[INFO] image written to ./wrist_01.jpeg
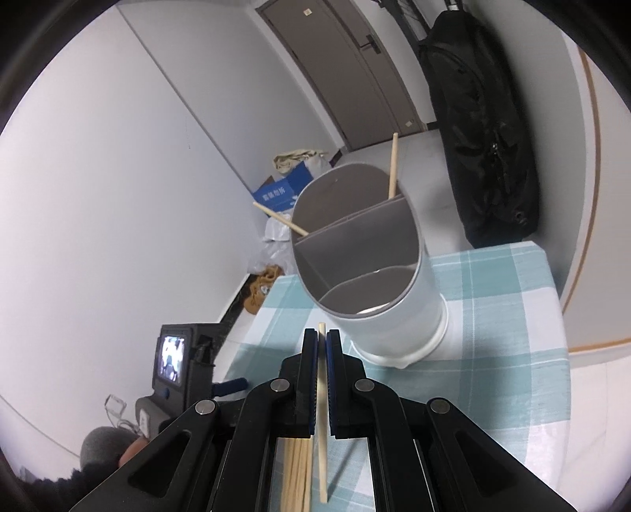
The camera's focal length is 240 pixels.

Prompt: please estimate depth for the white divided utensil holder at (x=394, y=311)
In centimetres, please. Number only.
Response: 16.9

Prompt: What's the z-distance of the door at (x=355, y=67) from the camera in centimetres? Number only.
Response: 163.9

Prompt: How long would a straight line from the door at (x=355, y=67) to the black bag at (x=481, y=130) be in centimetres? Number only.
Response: 221.5

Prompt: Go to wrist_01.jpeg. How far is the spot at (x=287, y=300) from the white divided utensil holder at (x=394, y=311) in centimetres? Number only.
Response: 26.4

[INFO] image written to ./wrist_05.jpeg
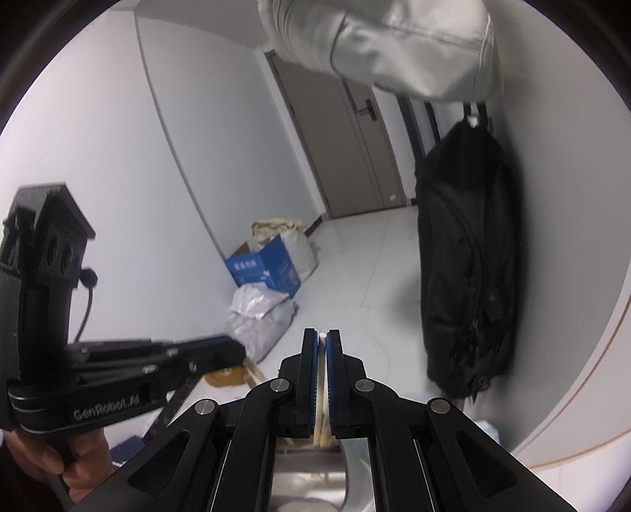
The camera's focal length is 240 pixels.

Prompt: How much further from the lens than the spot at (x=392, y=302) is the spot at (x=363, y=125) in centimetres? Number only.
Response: 76.7

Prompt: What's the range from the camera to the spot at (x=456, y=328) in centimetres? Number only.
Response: 27.9

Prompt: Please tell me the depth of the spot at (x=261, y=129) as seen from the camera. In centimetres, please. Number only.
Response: 176.4

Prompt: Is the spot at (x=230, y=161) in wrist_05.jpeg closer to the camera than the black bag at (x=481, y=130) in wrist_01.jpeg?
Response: no

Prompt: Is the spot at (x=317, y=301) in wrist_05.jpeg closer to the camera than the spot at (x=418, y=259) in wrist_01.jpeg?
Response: no

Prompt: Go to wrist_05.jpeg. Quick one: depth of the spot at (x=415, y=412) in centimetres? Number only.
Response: 6.9

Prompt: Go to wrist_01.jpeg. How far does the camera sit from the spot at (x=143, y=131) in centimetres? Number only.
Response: 79.5

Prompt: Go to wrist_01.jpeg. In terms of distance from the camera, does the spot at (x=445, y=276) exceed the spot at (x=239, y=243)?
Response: no

